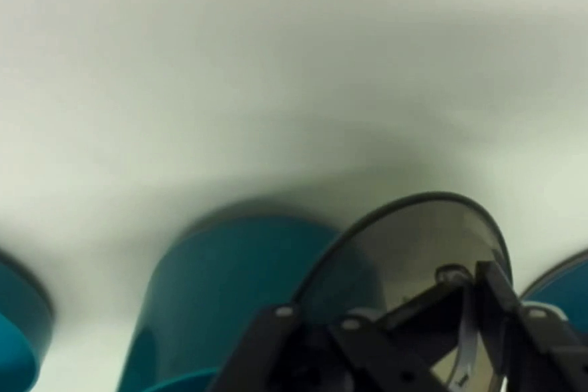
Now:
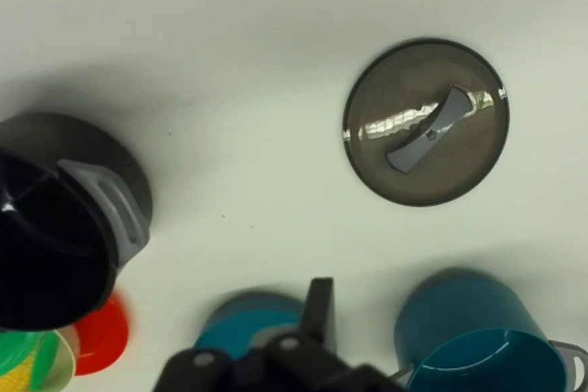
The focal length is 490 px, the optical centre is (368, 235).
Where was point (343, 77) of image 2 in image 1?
out of view
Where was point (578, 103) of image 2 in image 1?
out of view
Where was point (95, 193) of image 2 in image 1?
out of view
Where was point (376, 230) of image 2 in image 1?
[84, 111]
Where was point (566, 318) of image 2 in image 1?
hidden
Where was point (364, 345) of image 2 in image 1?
[111, 304]
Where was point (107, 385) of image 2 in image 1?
out of view
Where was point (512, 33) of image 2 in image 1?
out of view
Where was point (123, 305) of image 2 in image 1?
out of view
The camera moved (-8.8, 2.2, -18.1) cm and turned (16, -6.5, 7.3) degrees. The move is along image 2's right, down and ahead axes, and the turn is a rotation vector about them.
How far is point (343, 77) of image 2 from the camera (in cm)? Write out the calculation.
In image 1: out of view, so can't triangulate
Estimated depth ≈ 31.7 cm
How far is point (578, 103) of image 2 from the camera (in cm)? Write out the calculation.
In image 1: out of view, so can't triangulate
Estimated depth ≈ 33.9 cm
